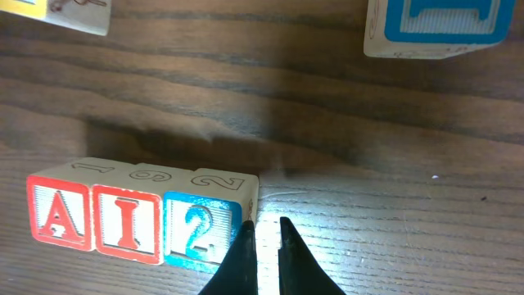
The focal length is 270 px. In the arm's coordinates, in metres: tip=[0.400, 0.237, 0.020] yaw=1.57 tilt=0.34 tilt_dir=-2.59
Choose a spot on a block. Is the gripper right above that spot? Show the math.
Block: at (210, 201)
Where the gripper would land: (270, 215)
Error right in the image ≈ -0.017 m
Error up in the image ≈ 0.016 m
Image right, in the arm's axes = (cos(yaw), sin(yaw)) = (cos(1.57), sin(1.57)) = (0.001, 1.000)
Image up, in the arm's axes = (-sin(yaw), cos(yaw)) = (-1.000, 0.001)
Move = error right × image right + error up × image up = -0.017 × (0.001, 1.000) + 0.016 × (-1.000, 0.001) = (-0.016, -0.017) m
Goal = tip + move = (0.400, 0.237) + (-0.016, -0.017) = (0.384, 0.220) m
Distance to move = √((-0.016)² + (-0.017)²) = 0.023 m
Lined up (within 0.02 m)? 0.023 ≥ 0.02, so no
